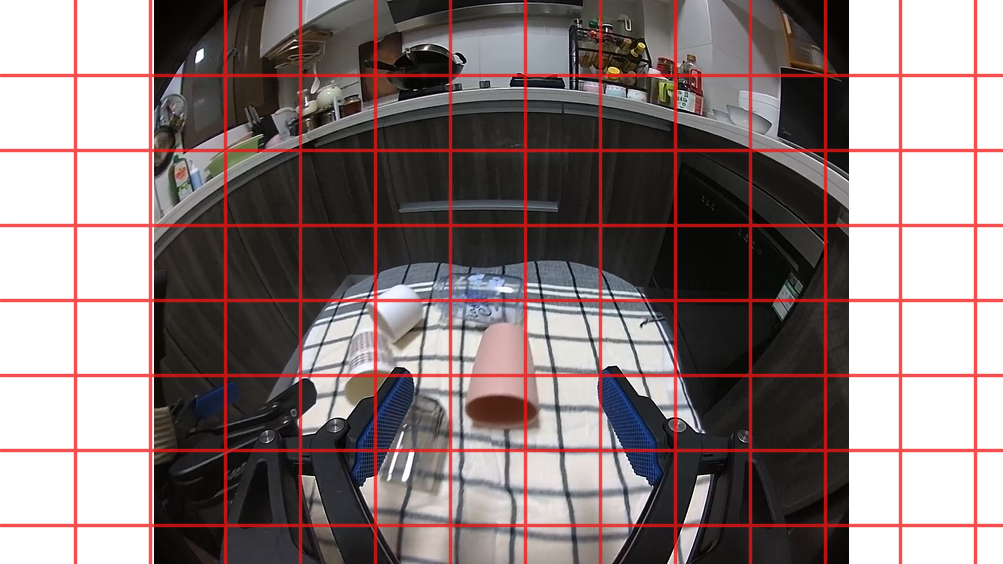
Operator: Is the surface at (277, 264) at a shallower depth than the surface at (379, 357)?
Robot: nope
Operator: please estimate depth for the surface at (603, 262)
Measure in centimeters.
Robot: 99.4 cm
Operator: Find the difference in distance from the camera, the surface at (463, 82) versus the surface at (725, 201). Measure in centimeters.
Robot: 56.2 cm
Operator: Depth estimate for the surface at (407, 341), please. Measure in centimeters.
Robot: 37.1 cm
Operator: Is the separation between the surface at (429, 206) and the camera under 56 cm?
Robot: nope
